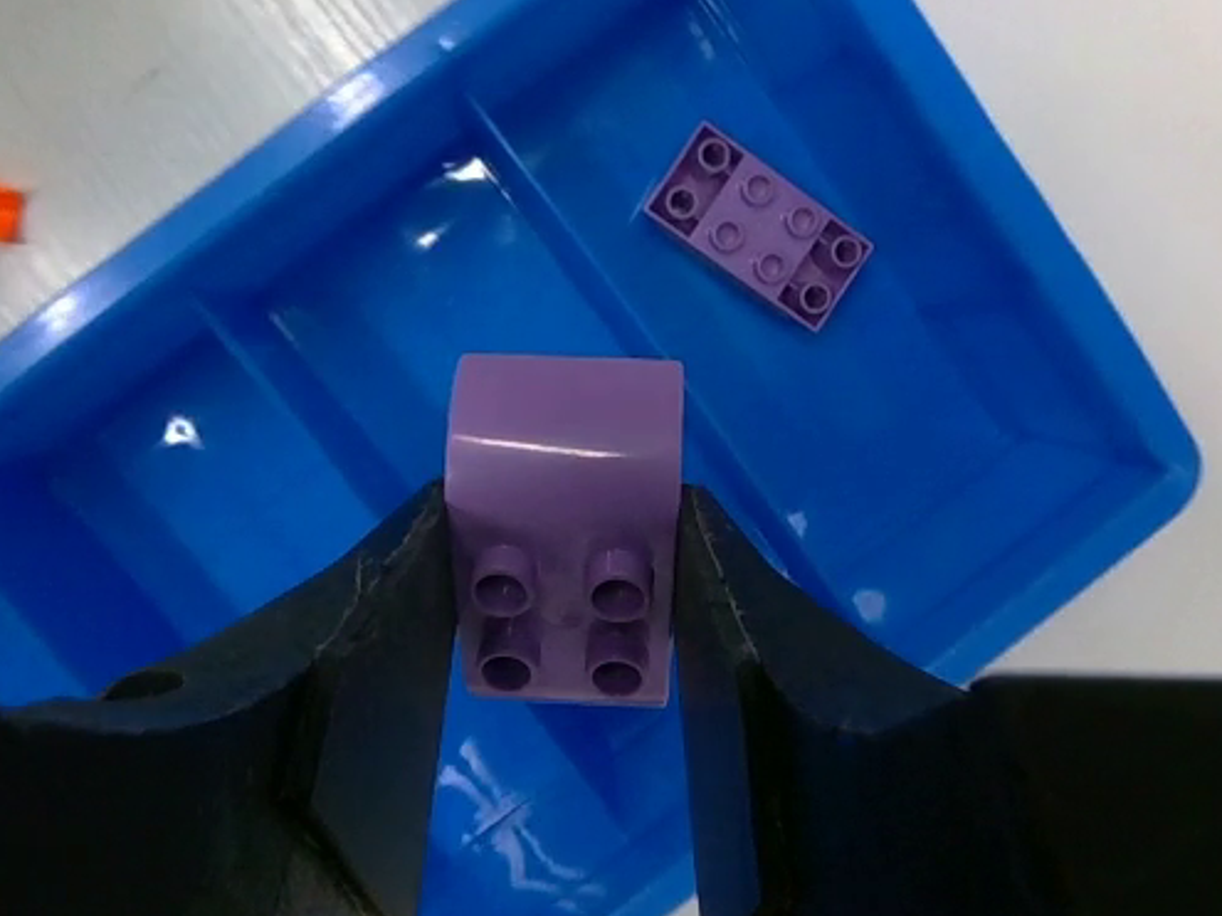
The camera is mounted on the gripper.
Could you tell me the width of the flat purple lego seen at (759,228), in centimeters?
It's about 3.2 cm across.

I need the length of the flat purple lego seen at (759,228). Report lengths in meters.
Looks like 0.063 m.

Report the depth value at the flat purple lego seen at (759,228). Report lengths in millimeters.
281 mm or so.

